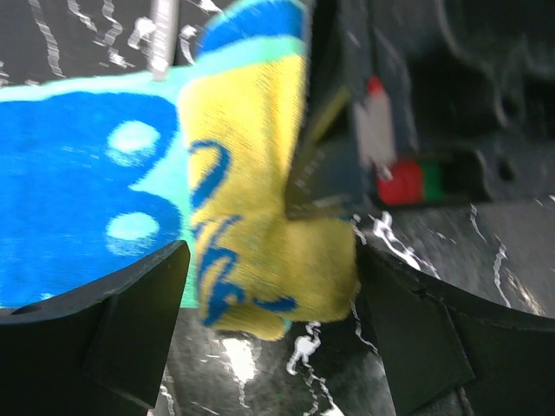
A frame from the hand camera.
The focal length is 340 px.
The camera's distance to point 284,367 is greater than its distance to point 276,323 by 0.04 meters.
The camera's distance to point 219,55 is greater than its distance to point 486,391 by 0.07 meters.
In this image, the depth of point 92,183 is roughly 0.19 meters.
